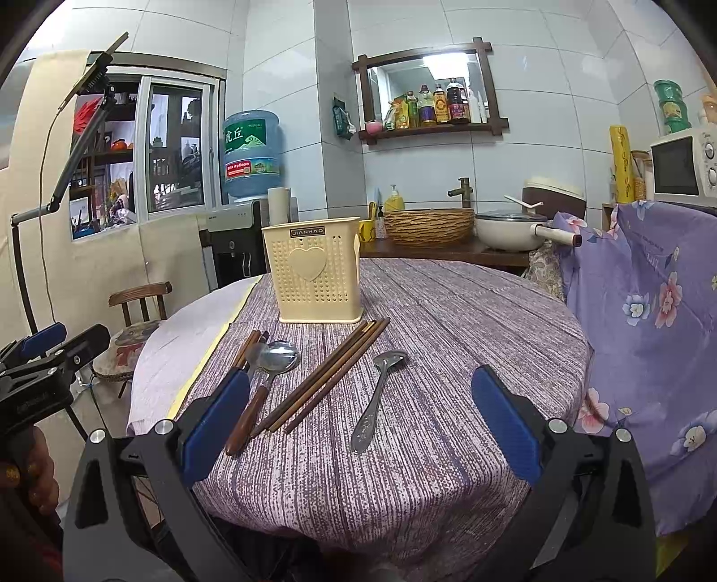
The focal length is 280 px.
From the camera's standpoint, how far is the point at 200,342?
0.373 metres

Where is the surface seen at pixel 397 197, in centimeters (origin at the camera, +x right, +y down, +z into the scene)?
(19.6, -46.3, 133.3)

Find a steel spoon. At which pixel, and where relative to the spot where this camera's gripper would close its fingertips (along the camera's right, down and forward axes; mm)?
[378, 395], offset (17, 63, 114)

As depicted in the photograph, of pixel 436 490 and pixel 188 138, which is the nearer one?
pixel 436 490

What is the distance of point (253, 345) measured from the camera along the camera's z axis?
1.157ft

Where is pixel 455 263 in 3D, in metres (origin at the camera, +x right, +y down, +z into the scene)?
(0.268, -0.071, 0.733)

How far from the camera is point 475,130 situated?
109.0cm

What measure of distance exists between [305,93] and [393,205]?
705 millimetres

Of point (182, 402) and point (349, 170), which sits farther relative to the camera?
point (349, 170)

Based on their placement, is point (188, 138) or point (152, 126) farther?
point (188, 138)

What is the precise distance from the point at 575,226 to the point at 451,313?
65.6cm

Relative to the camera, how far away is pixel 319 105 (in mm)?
1005

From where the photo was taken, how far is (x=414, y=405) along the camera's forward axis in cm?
22.8

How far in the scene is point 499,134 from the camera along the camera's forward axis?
103.6 cm

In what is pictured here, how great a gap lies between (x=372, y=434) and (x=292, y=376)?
4.86 inches

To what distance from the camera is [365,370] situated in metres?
0.293

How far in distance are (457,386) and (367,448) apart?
11.2 centimetres

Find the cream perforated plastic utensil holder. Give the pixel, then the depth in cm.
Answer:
(313,275), 40.1 cm

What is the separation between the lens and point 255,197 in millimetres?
1055
